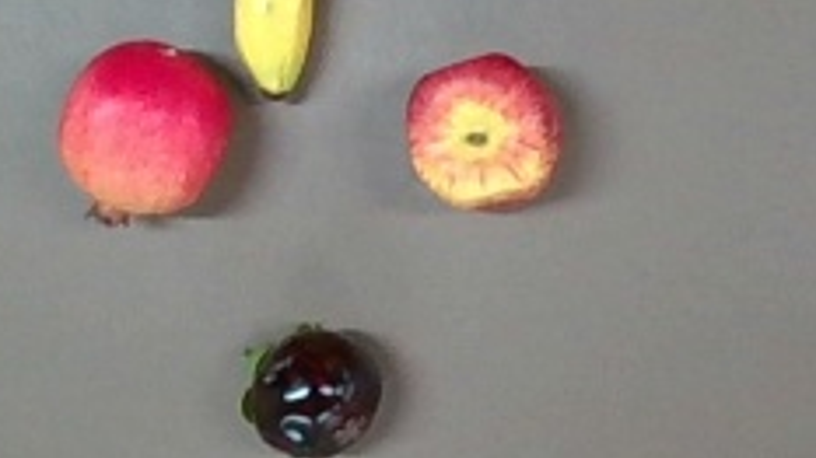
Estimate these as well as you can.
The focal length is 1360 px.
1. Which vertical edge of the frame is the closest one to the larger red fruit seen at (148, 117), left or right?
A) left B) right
A
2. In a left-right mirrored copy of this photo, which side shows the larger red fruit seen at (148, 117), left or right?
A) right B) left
A
